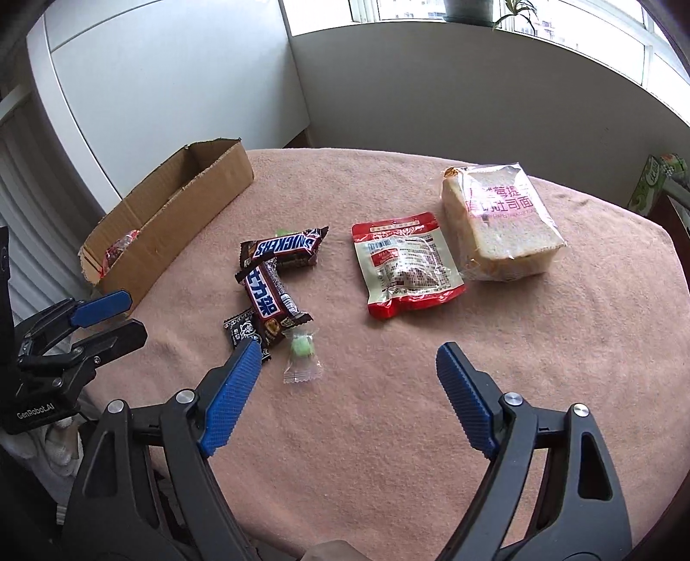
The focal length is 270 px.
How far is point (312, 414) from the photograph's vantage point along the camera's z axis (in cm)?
15.2

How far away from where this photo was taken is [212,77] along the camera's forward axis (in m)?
0.405

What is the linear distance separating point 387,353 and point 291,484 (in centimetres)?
11.0

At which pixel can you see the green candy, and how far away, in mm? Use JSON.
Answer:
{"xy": [302, 350], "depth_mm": 172}

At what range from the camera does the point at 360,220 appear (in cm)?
25.5

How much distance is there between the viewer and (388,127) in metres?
0.705

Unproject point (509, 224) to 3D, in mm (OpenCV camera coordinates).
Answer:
(129, -38, 179)

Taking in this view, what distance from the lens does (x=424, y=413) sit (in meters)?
0.141

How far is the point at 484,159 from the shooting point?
25.86 inches

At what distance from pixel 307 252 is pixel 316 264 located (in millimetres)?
17

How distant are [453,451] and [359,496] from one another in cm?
6.2

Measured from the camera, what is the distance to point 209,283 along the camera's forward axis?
23.5 cm

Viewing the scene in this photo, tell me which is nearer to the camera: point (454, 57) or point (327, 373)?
point (327, 373)

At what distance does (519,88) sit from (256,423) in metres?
0.815

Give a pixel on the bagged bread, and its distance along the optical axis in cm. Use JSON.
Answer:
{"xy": [500, 220], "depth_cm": 18.3}

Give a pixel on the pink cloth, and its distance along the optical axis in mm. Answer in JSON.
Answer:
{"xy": [388, 432], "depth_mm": 138}

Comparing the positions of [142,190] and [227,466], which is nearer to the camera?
[227,466]

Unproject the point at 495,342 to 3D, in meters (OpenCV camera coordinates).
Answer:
(0.104, 0.049, 0.161)

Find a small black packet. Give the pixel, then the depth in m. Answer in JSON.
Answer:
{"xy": [244, 330], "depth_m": 0.188}

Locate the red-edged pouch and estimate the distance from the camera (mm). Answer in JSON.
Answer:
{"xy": [406, 268], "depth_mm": 194}

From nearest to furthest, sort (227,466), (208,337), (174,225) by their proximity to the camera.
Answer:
(227,466) → (208,337) → (174,225)

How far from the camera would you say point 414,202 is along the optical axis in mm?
259
